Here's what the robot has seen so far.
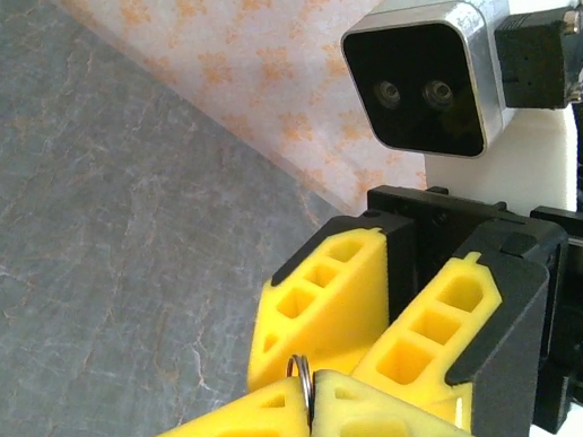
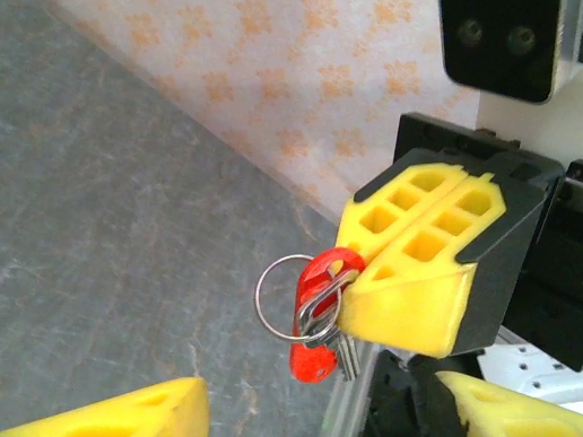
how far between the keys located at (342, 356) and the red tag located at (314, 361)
9 mm.
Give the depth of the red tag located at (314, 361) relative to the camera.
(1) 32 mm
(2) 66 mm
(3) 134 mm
3
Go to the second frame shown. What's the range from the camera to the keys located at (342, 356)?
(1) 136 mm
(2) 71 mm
1
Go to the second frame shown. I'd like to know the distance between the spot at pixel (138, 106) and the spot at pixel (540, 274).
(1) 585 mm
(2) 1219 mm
1
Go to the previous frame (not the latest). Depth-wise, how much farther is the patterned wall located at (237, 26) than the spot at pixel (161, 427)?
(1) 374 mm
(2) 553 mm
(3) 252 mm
3
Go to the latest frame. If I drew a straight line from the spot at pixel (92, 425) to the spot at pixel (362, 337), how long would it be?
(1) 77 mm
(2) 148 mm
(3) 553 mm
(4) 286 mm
1
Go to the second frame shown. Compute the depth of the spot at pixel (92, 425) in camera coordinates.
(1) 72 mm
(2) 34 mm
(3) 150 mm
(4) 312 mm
1
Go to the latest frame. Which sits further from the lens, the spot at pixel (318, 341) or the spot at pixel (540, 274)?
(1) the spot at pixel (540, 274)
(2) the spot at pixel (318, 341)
1
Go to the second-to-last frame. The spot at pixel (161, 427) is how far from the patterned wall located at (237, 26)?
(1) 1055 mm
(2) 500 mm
2
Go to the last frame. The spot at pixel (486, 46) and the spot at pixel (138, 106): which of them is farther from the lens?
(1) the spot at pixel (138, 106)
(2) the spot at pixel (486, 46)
1
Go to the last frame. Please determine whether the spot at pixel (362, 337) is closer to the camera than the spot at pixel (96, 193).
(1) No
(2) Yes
2
